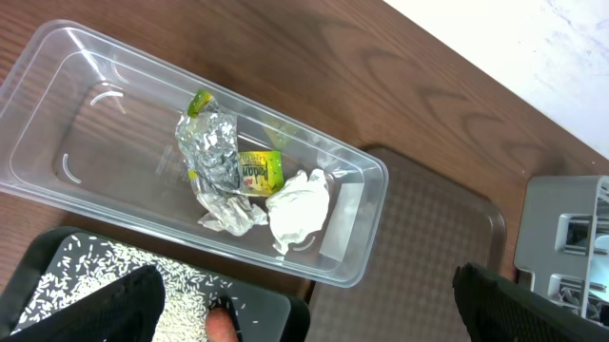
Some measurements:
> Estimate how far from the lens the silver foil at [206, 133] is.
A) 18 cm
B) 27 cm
B)
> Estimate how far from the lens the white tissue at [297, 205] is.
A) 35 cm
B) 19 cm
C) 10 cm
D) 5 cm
A)
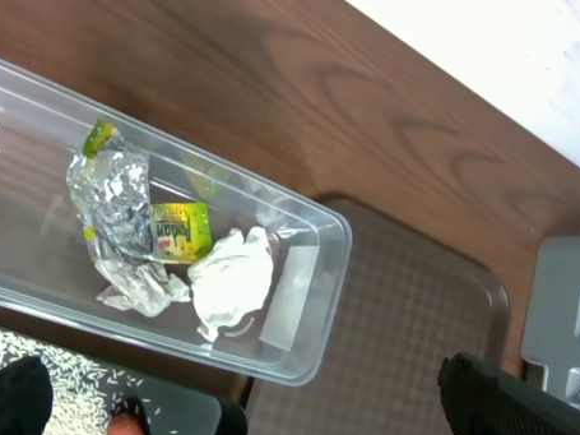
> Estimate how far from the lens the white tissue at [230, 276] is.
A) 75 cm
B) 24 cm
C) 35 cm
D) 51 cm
C)
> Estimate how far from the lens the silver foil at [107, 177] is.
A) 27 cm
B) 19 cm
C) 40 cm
A)
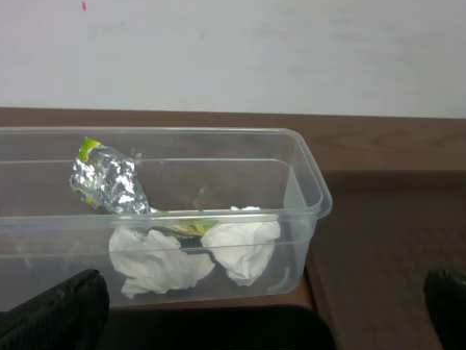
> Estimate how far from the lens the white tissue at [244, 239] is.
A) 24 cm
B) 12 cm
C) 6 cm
A)
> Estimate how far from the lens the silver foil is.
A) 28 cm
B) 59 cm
A)
